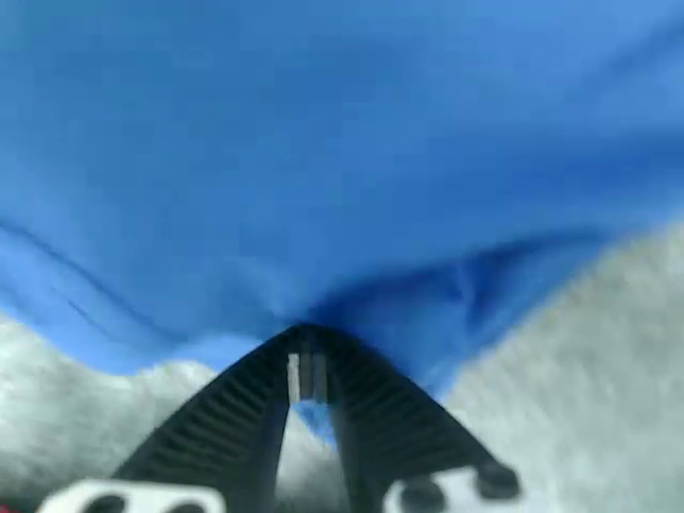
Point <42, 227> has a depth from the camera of 4.5 in.
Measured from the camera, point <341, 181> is 4.3 in away.
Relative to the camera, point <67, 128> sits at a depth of 4.1 in.
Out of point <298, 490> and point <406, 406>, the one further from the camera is point <298, 490>.
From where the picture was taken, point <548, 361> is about 5.8 in away.
